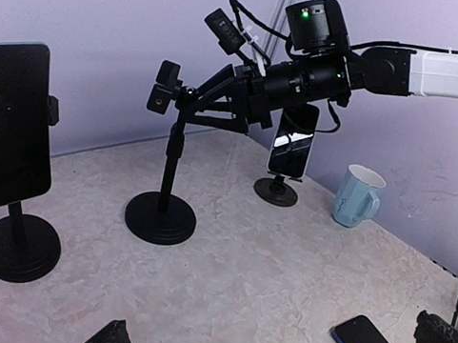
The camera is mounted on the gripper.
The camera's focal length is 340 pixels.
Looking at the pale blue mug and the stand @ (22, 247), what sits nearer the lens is the stand.
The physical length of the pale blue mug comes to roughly 128 millimeters.
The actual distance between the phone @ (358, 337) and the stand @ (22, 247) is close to 457 millimeters.
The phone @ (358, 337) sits 414 millimeters from the camera.
